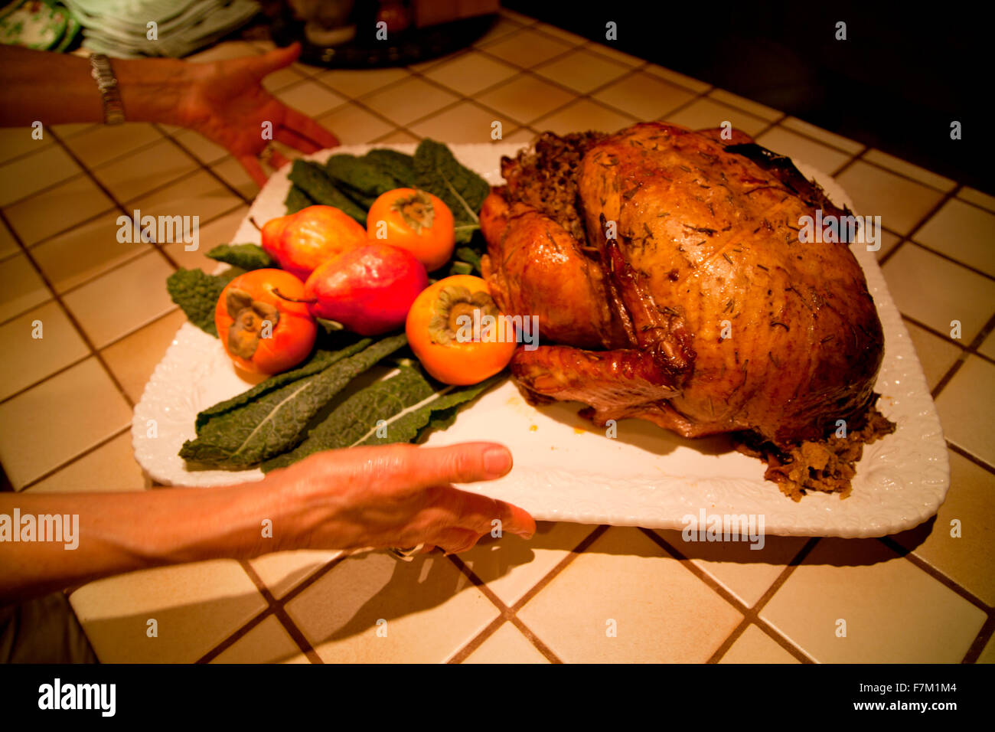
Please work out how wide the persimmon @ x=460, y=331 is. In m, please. Probably around 0.073m.
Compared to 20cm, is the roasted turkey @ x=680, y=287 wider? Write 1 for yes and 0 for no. 1
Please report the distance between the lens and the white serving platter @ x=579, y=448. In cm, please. Close to 44.1cm.
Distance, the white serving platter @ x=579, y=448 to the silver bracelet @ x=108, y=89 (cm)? roughly 53.6cm
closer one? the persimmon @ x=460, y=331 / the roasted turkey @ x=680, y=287 The roasted turkey is nearer the lens.
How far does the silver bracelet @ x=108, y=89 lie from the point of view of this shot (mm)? I'd estimate 611mm.
